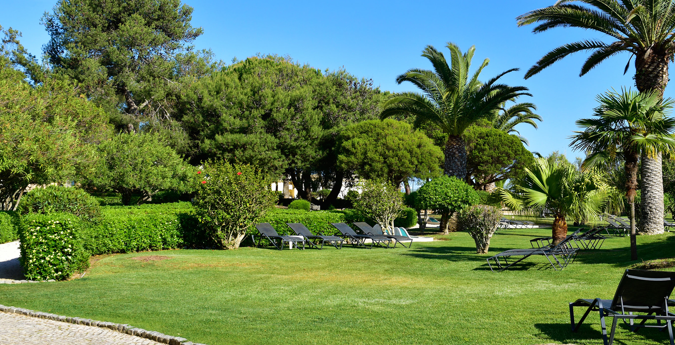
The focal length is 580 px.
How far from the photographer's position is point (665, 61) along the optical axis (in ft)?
56.4

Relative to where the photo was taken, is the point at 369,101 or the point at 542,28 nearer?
the point at 542,28

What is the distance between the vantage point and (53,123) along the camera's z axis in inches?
858

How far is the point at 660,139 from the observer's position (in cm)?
1278

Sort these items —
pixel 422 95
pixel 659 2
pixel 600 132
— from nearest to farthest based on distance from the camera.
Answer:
pixel 600 132 → pixel 659 2 → pixel 422 95

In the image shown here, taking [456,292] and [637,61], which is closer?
[456,292]

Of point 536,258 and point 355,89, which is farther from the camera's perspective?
point 355,89

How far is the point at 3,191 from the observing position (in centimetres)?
2083

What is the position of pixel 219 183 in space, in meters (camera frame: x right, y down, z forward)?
(-3.57, 0.33, 17.61)

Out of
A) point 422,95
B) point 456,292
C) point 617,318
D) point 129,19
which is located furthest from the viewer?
point 129,19

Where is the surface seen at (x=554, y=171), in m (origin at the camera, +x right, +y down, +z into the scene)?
(5.41, -0.02, 14.17)

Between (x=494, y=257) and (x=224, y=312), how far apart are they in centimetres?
686

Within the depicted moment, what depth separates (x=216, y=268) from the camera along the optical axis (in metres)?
12.8

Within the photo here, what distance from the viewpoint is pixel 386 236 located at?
20.1 meters

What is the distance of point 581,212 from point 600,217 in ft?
2.20

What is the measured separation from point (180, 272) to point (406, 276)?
15.6 ft

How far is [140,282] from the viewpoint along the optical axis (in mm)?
10935

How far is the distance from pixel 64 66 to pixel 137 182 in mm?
17844

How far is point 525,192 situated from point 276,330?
9.58 m

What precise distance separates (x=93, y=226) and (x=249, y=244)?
5.64 meters

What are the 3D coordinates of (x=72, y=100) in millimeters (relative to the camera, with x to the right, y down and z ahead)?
(-13022, -3541, 28855)

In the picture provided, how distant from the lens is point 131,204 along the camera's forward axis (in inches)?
1246

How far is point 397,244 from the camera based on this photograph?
20.7 meters
